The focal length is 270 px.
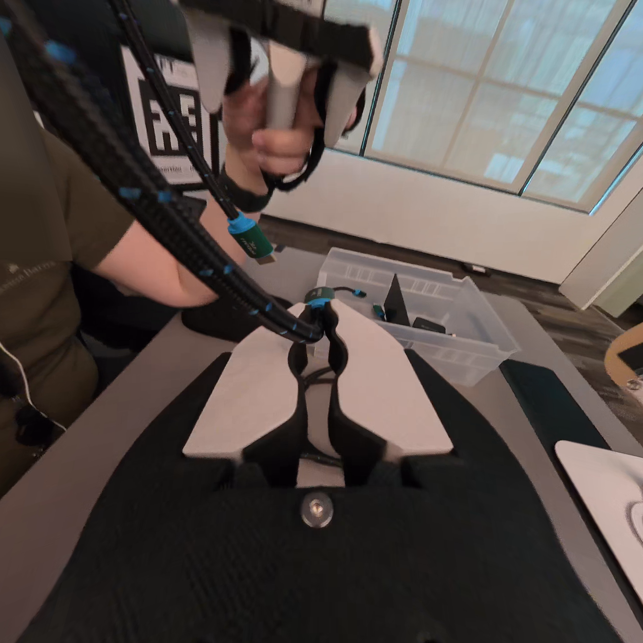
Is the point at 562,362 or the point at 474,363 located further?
the point at 562,362

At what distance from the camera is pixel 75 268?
52.5 cm

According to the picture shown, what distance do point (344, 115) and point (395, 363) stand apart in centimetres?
17.1

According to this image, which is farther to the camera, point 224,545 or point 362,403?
point 362,403

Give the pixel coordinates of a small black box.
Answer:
(429,327)

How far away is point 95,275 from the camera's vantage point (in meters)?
0.562

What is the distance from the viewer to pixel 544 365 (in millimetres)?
529

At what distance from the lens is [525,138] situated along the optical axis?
2333 mm

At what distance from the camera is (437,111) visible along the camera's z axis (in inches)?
90.21

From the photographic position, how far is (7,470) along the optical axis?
299mm

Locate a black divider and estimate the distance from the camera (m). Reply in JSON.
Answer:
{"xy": [395, 295], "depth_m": 0.506}

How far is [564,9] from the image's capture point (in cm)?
189.5

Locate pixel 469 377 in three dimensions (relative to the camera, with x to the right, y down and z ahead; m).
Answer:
(0.231, 0.088, 0.422)

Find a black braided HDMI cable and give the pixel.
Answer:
(146, 195)

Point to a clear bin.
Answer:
(480, 351)

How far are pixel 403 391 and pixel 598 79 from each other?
346.5cm

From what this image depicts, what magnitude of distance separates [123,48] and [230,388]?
820 mm

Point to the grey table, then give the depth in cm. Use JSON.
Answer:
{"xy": [181, 351], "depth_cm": 38.8}

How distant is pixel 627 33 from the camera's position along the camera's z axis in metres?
1.928

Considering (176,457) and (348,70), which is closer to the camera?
(176,457)

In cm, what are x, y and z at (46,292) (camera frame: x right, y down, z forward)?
(-33.7, -3.6, 33.1)

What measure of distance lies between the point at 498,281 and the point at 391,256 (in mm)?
1157
